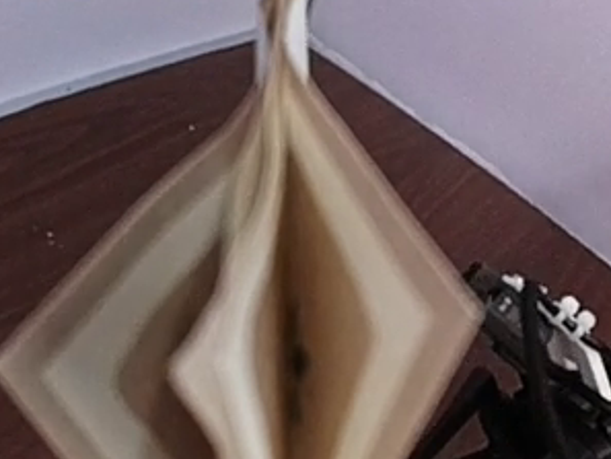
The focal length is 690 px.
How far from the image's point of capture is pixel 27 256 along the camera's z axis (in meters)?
0.462

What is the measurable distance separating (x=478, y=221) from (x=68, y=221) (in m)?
0.398

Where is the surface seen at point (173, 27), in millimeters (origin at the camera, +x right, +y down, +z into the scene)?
(-143, -222, 733)

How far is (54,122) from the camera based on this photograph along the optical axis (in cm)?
57.9

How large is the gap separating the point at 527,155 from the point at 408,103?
0.167m

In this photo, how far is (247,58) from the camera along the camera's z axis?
77.9 centimetres

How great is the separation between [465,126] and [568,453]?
587 mm

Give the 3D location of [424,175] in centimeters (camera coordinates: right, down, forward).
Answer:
(12.4, -5.6, 71.6)

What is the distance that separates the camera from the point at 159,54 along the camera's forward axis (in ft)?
2.410

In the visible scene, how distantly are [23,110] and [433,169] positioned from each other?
16.44 inches

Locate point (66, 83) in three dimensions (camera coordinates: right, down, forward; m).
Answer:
(-0.230, -0.142, 0.634)

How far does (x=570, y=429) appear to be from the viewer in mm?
304

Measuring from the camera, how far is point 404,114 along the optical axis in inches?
31.36

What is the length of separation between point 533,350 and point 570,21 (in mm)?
524

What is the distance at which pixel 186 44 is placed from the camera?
771 millimetres

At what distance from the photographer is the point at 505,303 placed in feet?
1.008

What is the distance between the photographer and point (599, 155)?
737 mm
